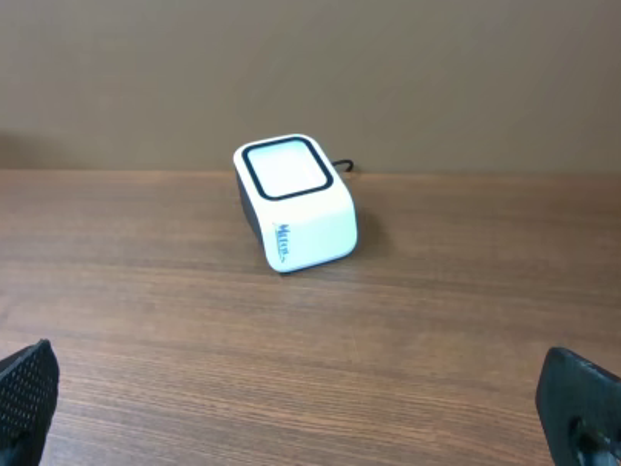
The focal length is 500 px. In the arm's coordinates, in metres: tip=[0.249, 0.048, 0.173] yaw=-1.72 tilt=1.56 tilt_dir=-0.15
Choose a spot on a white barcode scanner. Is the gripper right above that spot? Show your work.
White barcode scanner: at (297, 203)
Going straight down, the gripper lands: below the picture
Gap right in the picture ~ -0.014 m
Gap up in the picture ~ 0.326 m
Picture right, in the arm's axes = (cos(yaw), sin(yaw)) = (cos(-1.72), sin(-1.72)) = (-0.149, -0.989)
Picture up, in the arm's axes = (-sin(yaw), cos(yaw)) = (0.989, -0.149)
Move = gap right * picture right + gap up * picture up = -0.014 * (-0.149, -0.989) + 0.326 * (0.989, -0.149) = (0.325, -0.035) m
Target = tip + move = (0.249, 0.048) + (0.325, -0.035) = (0.574, 0.013) m
Length of the move = sqrt(0.325**2 + (-0.035)**2) = 0.327 m
Lined up (within 0.02 m)? 0.327 >= 0.02, so no
